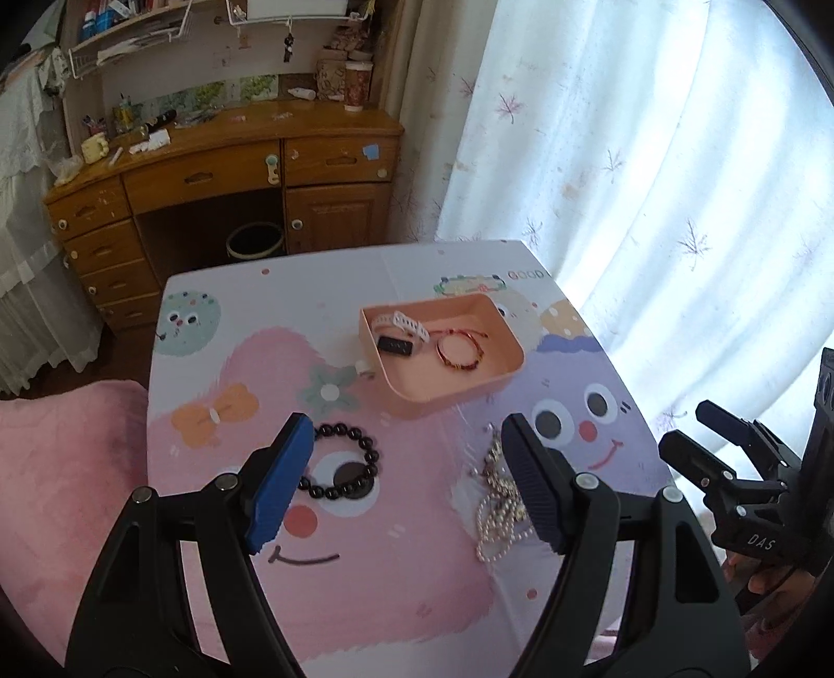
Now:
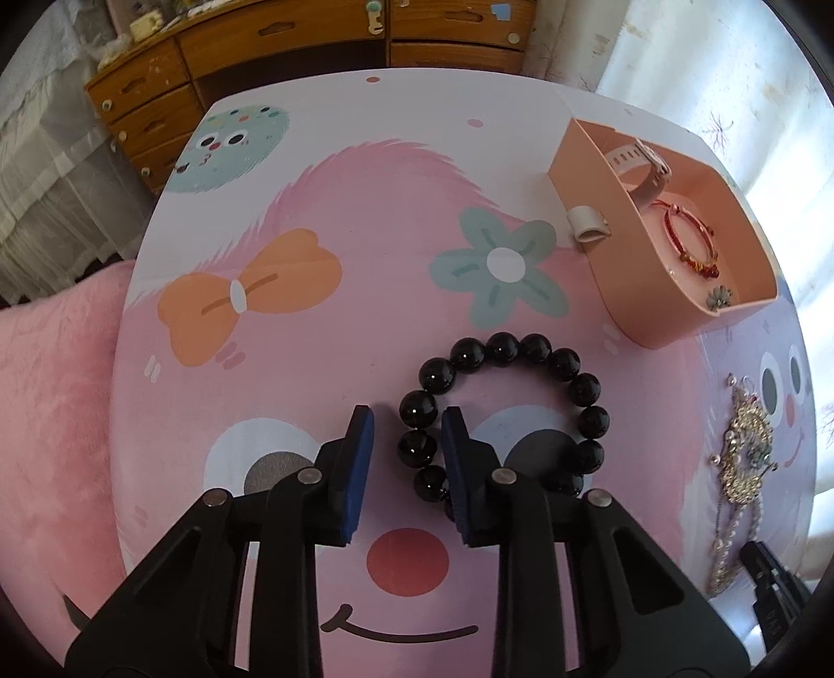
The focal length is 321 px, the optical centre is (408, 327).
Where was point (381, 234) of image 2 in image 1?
[274, 384]
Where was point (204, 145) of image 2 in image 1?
[172, 320]
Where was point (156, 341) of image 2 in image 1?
[174, 438]
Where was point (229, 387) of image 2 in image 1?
[216, 456]
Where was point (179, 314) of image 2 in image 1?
[184, 424]
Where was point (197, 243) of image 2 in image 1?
[186, 388]
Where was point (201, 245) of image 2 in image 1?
[189, 389]
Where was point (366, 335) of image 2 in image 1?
[271, 429]
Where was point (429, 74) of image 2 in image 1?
[299, 263]
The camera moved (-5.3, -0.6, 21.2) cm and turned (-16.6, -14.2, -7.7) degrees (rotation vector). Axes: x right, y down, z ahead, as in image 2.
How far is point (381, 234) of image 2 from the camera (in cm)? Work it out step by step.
Same point in image 1: (274, 384)
Lens distortion: too large to triangulate
Depth ≈ 16.5 cm
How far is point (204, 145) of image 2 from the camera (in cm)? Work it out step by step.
Same point in image 1: (172, 320)
Lens distortion: too large to triangulate
Depth ≈ 20.2 cm
